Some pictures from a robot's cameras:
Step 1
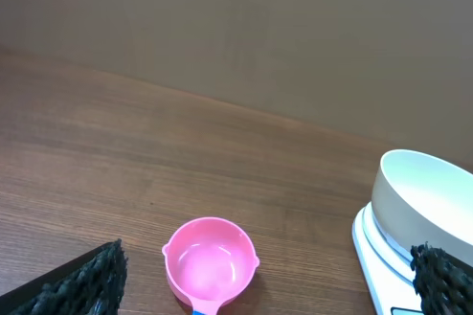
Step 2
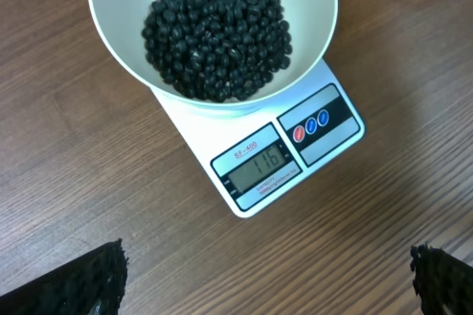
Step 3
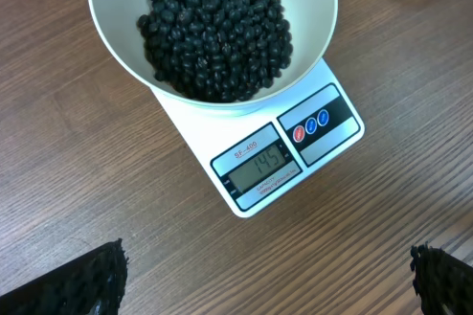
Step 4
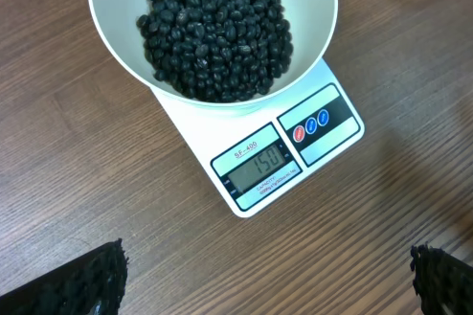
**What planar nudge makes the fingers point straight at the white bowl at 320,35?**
Right by 1.3 inches, up by 1.9 inches

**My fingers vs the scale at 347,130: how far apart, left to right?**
Right by 2.7 inches

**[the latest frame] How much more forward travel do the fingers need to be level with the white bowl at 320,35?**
7.0 inches

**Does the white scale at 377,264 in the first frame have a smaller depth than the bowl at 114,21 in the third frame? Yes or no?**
No

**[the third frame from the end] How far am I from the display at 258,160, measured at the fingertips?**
7.5 inches

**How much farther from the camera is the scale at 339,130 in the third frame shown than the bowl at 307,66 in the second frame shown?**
3.1 inches

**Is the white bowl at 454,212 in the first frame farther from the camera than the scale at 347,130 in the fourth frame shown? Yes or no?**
Yes

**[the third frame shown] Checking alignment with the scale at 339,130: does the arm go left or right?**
Right

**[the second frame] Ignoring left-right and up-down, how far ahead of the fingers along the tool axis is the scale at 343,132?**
8.2 inches

